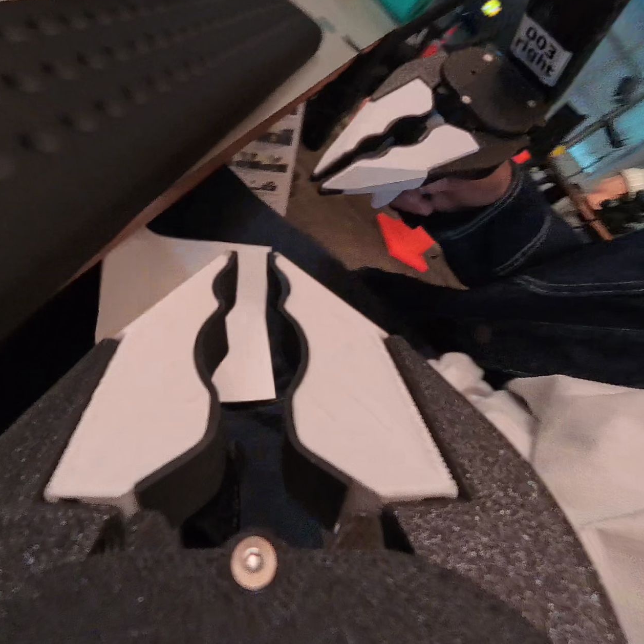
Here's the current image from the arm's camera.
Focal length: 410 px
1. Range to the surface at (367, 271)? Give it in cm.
45.6
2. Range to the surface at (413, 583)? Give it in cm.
5.4
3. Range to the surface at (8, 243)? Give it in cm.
10.0
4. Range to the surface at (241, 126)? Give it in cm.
27.8
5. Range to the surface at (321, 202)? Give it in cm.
193.4
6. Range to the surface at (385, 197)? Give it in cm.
29.2
